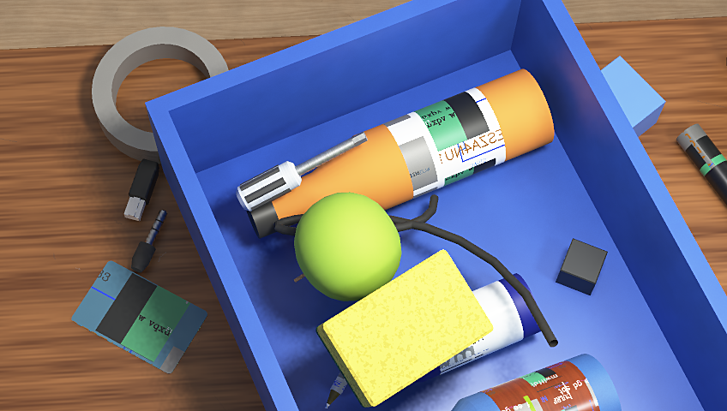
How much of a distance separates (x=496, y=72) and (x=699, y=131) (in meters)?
0.163

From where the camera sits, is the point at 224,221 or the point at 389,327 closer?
the point at 389,327

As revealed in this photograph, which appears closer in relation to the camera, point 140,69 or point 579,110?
point 579,110

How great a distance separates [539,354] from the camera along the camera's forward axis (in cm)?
111.0

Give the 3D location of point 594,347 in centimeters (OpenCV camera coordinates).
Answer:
(16.8, 10.3, 111.2)

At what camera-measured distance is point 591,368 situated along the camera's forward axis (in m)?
0.986

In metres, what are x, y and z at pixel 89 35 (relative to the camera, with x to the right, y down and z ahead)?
(-0.394, -0.245, 2.201)

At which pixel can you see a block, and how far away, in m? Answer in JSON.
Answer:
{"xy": [581, 266], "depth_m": 1.107}

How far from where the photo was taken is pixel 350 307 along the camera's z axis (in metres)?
0.994

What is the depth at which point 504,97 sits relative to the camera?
1121 mm

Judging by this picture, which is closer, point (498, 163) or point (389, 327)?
point (389, 327)

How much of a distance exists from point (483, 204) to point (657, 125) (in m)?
0.153

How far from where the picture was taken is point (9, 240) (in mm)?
1141

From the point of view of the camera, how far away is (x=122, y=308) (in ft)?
3.677

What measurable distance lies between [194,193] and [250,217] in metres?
0.095

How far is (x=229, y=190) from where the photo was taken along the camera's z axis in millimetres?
1155

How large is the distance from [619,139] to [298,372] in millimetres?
283

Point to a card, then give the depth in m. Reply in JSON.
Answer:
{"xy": [140, 317], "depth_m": 1.118}

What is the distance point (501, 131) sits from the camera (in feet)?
3.665
